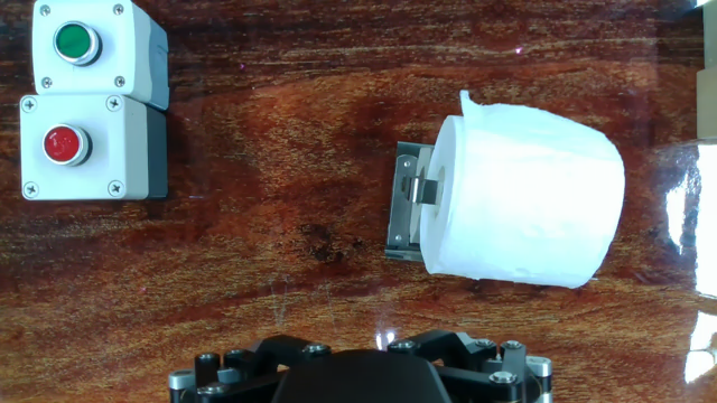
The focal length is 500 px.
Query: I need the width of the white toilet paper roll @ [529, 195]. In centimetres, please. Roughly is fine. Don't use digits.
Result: Fourteen centimetres
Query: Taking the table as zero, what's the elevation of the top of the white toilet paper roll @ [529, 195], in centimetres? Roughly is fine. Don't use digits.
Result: Twelve centimetres
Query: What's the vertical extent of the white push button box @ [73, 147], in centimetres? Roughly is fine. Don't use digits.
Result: Ten centimetres
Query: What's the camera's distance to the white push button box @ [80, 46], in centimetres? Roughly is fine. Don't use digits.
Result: Thirty-six centimetres
